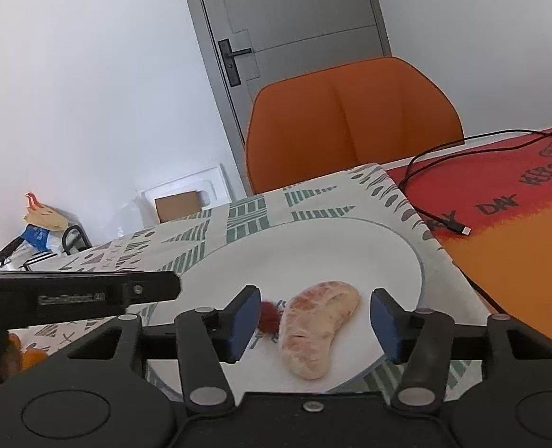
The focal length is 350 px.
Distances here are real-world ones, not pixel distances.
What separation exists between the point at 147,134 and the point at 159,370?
170.5cm

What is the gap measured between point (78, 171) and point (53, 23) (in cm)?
85.6

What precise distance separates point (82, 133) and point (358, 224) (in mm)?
1846

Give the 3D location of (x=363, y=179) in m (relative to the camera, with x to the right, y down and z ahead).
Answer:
(0.121, -0.062, 0.480)

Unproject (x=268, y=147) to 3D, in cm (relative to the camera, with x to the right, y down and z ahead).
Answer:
(-1.7, -16.1, 73.9)

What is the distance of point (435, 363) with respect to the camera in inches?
2.54

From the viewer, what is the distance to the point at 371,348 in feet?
0.654

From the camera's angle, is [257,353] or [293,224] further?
[293,224]

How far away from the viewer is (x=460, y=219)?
13.06 inches

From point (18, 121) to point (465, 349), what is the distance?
229.0cm

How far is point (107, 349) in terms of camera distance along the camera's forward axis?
3.17 inches

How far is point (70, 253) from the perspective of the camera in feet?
5.641

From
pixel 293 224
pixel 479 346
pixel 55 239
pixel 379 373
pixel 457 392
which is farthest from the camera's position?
pixel 55 239

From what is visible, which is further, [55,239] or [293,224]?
[55,239]

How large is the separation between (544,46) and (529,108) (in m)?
0.194

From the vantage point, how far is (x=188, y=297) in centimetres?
29.8

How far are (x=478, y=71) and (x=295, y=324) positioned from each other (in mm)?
1043

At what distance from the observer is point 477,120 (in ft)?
3.289

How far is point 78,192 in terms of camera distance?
5.920ft

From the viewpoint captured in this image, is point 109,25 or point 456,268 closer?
point 456,268

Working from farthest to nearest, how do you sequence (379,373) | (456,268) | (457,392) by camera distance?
1. (456,268)
2. (379,373)
3. (457,392)

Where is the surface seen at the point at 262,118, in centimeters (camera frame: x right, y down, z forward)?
(-3.3, -22.9, 74.9)

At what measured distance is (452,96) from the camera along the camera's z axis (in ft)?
3.662
